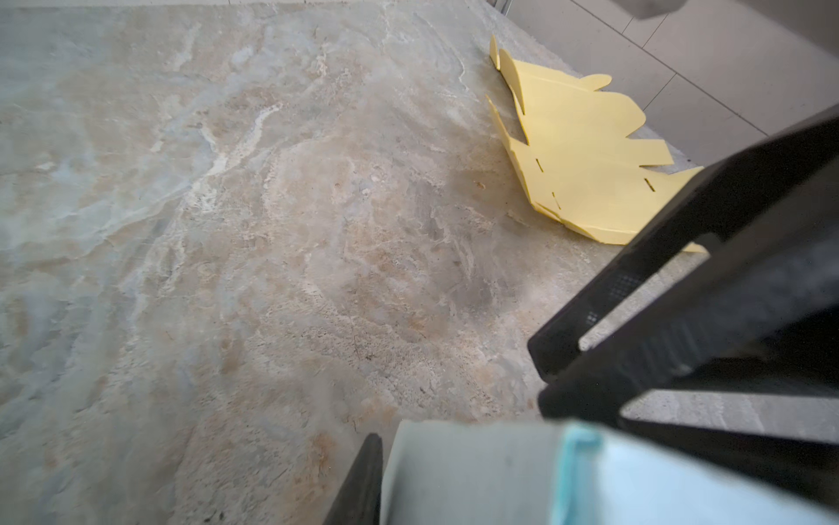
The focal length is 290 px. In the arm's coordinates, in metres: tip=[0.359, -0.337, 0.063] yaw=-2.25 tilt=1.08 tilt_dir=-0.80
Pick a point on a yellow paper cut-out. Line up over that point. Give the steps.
Yellow paper cut-out: pixel (587, 183)
Going straight down, the gripper lands at: (376, 463)
Offset right in the picture ≈ 0.204 m
Offset up in the picture ≈ 0.231 m
Picture right, in the arm's axes = (cos(yaw), sin(yaw)) = (cos(-2.25), sin(-2.25)) = (-0.628, -0.778)
Picture up, in the arm's axes = (-sin(yaw), cos(yaw)) = (0.778, -0.628)
Move = offset right · picture right + offset up · picture up = 0.204 · (-0.628, -0.778) + 0.231 · (0.778, -0.628) = (0.052, -0.304) m
New position = tip + move = (0.359, -0.337) + (0.052, -0.304) = (0.411, -0.641) m
Distance to move = √(0.052² + (-0.304)²) = 0.308 m
Lined up before the move (within 0.02 m)? 0.308 ≥ 0.02, so no
